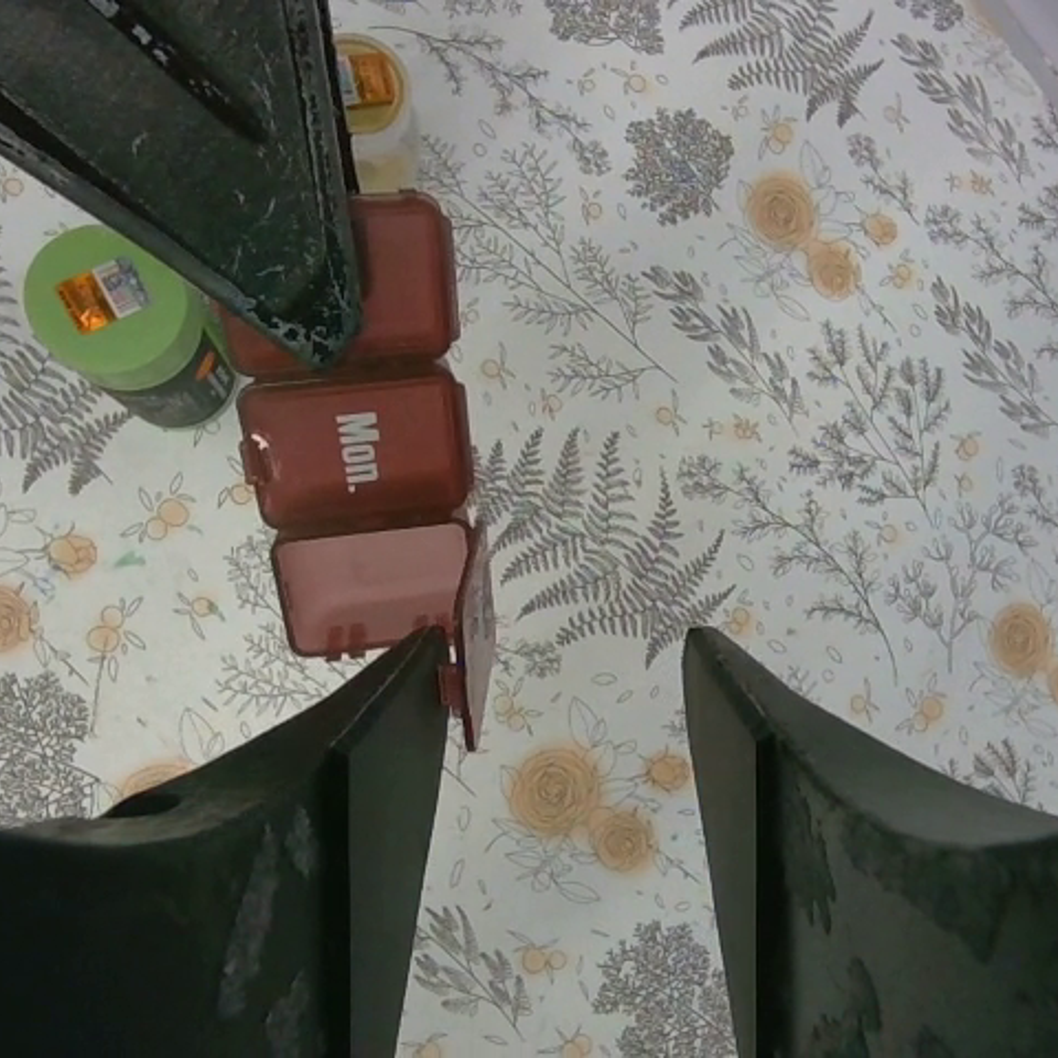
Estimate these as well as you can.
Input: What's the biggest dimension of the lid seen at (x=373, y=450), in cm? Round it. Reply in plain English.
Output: Somewhere around 4 cm.
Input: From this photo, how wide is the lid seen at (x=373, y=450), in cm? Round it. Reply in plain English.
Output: I'd put it at 3 cm.
